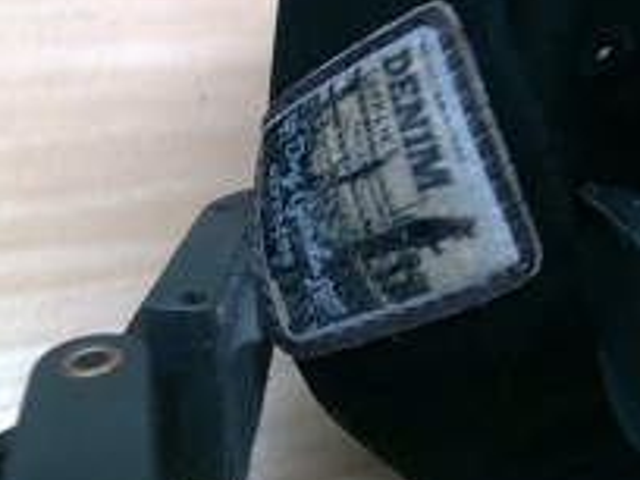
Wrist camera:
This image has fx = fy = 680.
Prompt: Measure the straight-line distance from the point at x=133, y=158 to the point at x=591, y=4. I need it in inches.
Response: 4.8 in

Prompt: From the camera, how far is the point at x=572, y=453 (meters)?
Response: 0.101 m

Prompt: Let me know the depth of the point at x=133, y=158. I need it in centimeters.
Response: 18.4 cm

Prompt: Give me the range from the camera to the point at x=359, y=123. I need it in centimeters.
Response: 8.8 cm

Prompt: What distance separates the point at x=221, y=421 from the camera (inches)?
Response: 3.0 in

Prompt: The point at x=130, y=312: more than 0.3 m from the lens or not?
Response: no

